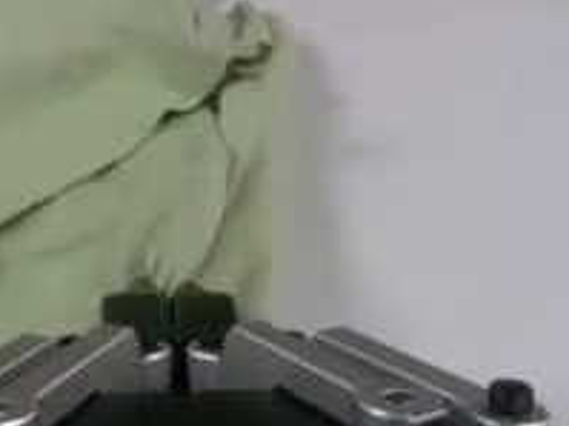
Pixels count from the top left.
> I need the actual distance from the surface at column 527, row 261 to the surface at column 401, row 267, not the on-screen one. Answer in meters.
Approximately 0.04 meters
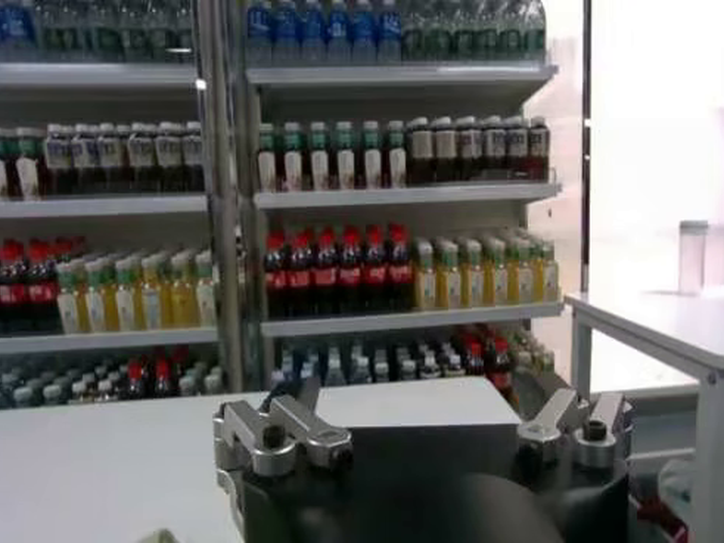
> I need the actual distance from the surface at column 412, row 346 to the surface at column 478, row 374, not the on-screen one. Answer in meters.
Approximately 0.27 meters
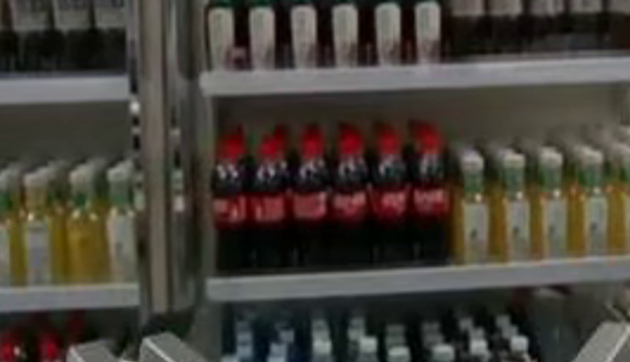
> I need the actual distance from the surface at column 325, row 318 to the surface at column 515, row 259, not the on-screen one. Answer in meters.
Approximately 0.39 meters
